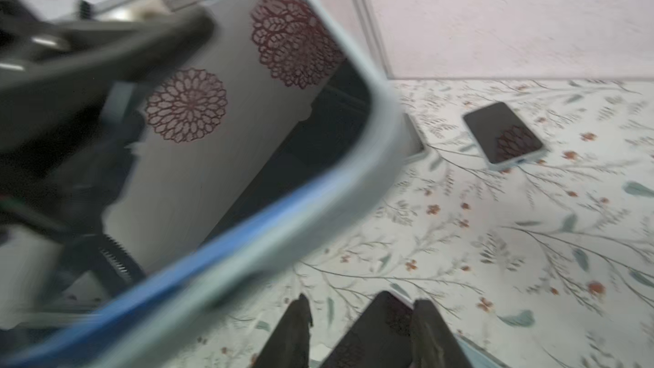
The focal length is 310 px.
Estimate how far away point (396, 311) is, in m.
0.290
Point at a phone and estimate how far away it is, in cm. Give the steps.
Position in the image: (509, 144)
Endpoints: (479, 148), (525, 123)
Span in the image = sqrt((525 - 479)**2 + (148 - 123)**2) = 52 px
Actual span ~ 7.3 cm
Depth = focal length * actual span / span in the image = 310 * 7.3 / 52 = 43.5 cm
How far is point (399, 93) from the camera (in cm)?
73.4
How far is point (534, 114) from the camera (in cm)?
46.6
